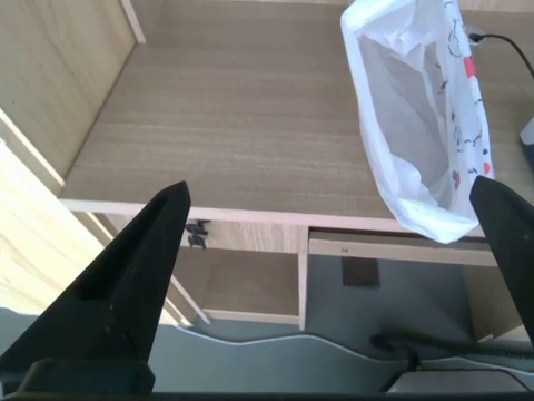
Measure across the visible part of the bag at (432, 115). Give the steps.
Actual size ≈ 13.2 cm
Opposite edges: (361, 129), (484, 106)
Size in the image = √((484 - 361)² + (129 - 106)²) = 125 px
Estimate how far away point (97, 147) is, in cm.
50.1
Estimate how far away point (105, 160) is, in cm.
48.9
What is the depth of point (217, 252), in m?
1.06
